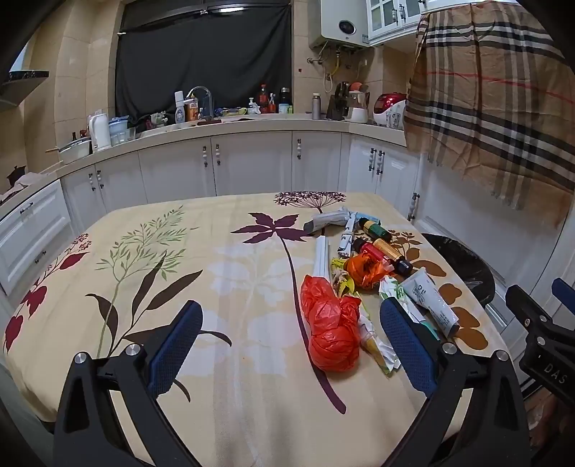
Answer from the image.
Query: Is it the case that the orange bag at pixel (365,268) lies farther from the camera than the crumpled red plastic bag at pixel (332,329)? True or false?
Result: true
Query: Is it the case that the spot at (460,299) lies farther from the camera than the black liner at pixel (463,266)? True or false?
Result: false
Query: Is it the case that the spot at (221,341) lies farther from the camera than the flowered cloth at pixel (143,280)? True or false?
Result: false
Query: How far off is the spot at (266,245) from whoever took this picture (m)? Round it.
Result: It's about 0.34 meters away.
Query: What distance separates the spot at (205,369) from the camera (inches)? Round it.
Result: Its depth is about 6 inches.
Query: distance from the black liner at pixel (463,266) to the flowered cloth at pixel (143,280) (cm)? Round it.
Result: They're about 70 centimeters apart.
